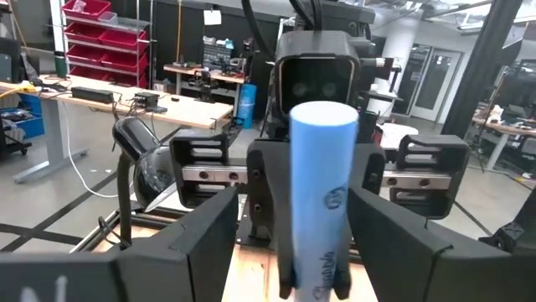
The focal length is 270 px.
Q1. up/down in my cam frame to face the blue marker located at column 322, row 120
A1. up

